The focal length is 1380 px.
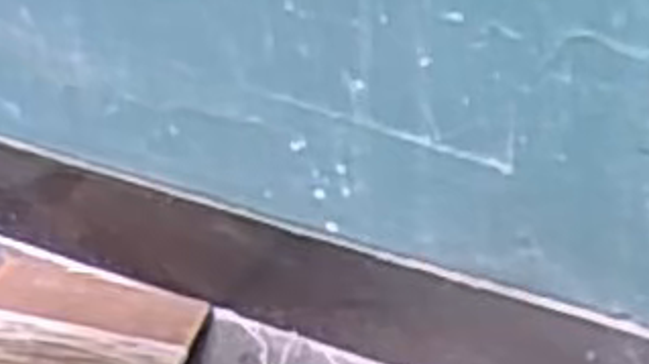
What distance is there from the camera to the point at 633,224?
58.6 cm

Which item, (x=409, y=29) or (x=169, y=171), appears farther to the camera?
(x=169, y=171)

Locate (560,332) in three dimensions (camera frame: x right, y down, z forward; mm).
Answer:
(114, 72, 658)

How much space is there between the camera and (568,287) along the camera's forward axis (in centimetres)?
63.5

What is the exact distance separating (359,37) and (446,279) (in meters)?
0.142

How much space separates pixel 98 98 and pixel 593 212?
0.869 feet

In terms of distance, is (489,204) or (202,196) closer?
(489,204)

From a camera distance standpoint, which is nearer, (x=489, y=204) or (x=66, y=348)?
(x=489, y=204)

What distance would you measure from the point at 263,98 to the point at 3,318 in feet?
0.670

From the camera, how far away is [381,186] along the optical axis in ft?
2.128

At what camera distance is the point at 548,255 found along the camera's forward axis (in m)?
0.625

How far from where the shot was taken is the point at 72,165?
2.528ft

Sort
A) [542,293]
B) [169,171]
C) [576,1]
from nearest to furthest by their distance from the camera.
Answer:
[576,1] < [542,293] < [169,171]

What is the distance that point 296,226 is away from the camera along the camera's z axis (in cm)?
70.4

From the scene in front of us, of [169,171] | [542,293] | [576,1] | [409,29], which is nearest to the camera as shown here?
[576,1]

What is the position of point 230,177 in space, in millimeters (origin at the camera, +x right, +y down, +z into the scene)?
(-47, -2, 699)

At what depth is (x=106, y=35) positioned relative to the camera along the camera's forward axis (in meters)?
0.675

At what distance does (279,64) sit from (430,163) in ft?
0.272

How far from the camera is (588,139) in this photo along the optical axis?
22.12 inches

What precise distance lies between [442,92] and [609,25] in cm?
9.1

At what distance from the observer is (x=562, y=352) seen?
0.667 m

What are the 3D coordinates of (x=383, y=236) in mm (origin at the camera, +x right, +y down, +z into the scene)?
(29, 27, 676)

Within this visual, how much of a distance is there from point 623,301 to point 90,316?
294 mm
